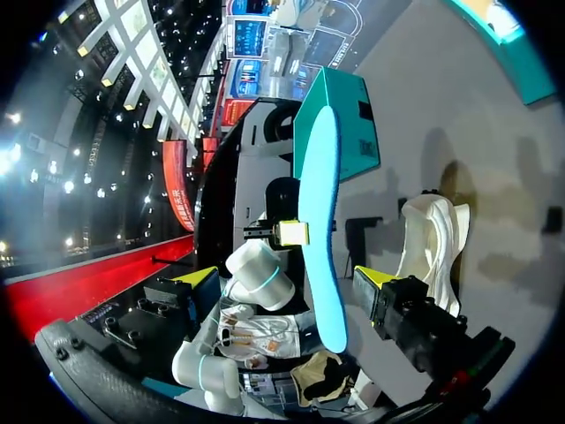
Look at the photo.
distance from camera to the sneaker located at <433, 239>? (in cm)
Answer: About 23.2 cm from the camera.
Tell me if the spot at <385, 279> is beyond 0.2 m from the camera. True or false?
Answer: False
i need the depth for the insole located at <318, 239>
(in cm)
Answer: The camera is 15.5 cm from the insole located at <318, 239>.
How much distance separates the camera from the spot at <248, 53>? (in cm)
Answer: About 522.6 cm from the camera.
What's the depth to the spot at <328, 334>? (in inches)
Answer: Maybe 6.2 in.
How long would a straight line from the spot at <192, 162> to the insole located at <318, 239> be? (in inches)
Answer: The distance is about 282.2 in.
